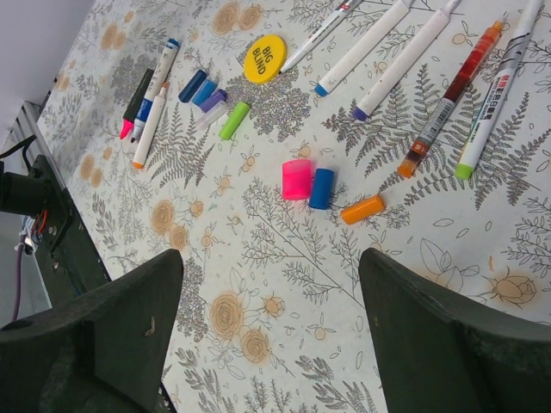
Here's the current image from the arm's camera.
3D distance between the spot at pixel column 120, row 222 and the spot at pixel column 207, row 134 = 17 cm
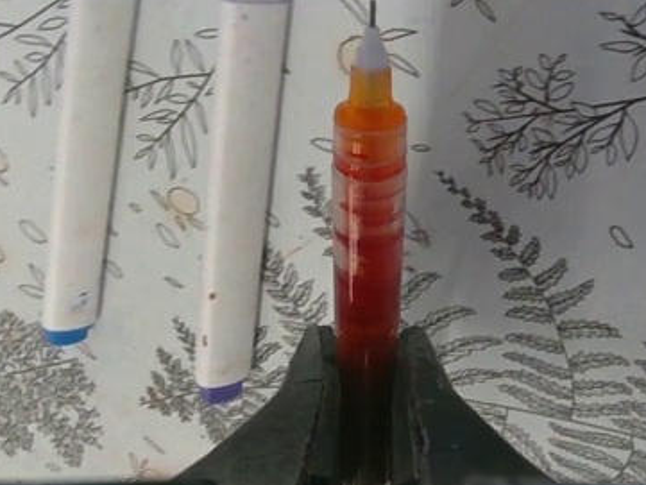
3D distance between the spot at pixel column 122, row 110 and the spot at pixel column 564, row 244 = 10 cm
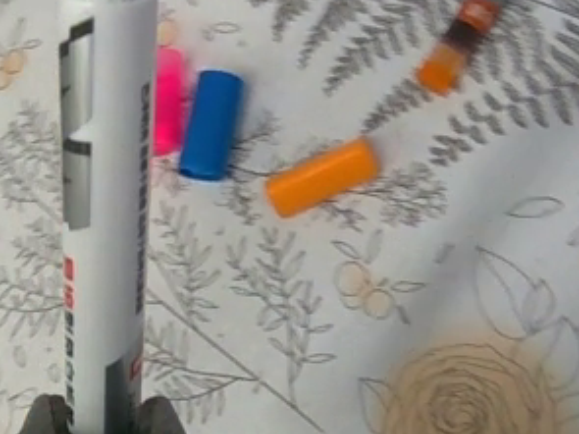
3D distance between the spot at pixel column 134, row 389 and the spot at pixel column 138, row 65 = 5 cm
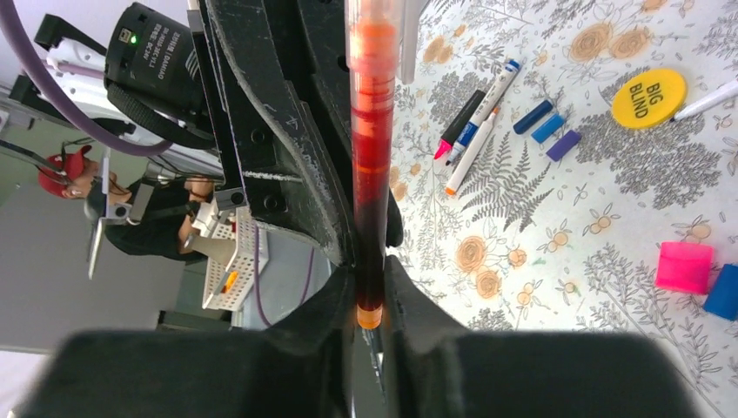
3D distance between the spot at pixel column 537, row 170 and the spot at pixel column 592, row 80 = 9 cm
